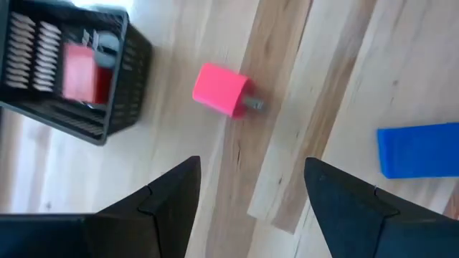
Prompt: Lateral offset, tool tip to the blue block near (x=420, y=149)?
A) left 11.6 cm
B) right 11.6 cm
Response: B) right 11.6 cm

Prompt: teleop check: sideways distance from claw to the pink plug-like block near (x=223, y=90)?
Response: left 1.6 cm

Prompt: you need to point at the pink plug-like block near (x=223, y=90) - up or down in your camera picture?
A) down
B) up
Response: B) up

